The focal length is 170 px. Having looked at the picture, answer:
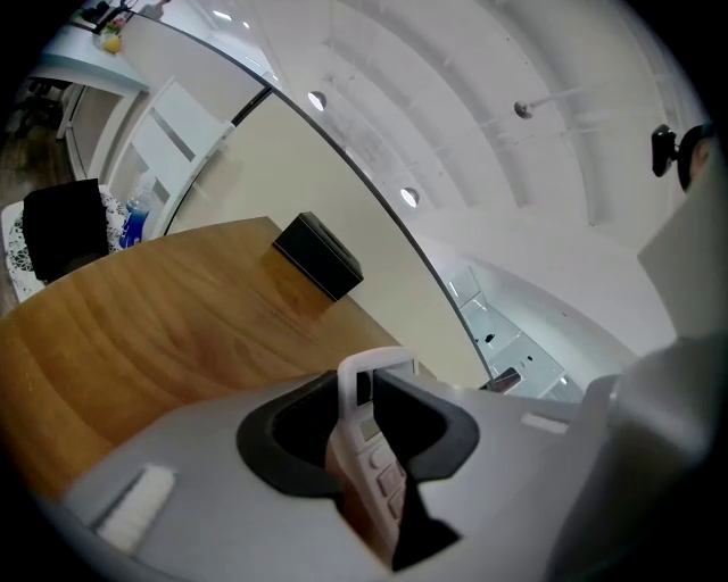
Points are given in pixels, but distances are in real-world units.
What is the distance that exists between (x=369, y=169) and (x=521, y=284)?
4.599m

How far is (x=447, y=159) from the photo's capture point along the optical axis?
2.905 metres

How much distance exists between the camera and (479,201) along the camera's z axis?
313.5cm

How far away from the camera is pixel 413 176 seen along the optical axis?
3803 millimetres

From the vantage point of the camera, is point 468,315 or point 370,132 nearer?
point 370,132

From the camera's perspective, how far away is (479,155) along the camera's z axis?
2.287 meters

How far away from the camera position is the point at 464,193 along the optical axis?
10.770ft

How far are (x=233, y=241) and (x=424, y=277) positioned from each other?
1.744ft

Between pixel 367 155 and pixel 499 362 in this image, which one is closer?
pixel 499 362

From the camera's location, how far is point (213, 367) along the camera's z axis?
11.2 cm

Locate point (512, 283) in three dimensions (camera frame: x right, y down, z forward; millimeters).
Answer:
(3019, -111, 2810)

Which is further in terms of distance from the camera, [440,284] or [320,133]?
[440,284]

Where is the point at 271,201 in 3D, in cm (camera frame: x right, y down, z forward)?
(-24.5, -23.7, 40.3)

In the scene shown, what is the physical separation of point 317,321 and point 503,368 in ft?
15.941

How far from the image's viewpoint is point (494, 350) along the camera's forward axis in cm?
349.6

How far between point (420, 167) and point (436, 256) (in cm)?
220.5

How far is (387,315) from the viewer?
0.603m

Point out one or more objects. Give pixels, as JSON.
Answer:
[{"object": "calculator", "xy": [367, 443]}]
